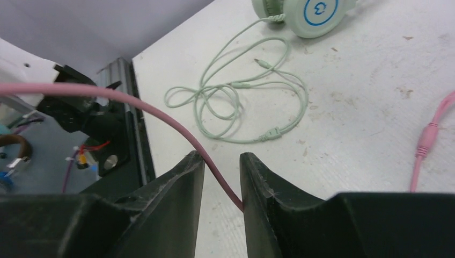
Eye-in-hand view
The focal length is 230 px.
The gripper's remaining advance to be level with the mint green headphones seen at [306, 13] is 27.3 centimeters.
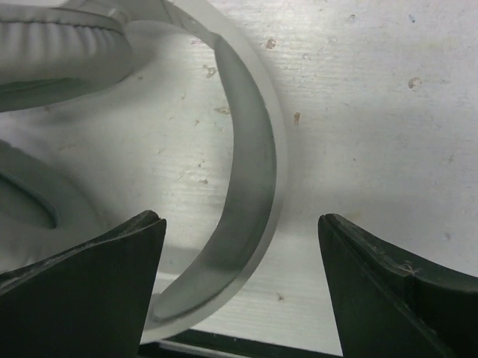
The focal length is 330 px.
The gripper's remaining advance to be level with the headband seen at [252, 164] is 2.5 centimeters.
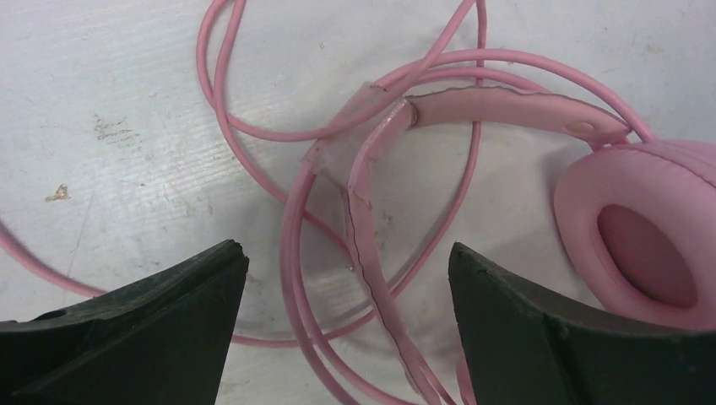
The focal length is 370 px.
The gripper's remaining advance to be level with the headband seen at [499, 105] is 5.5 centimeters.
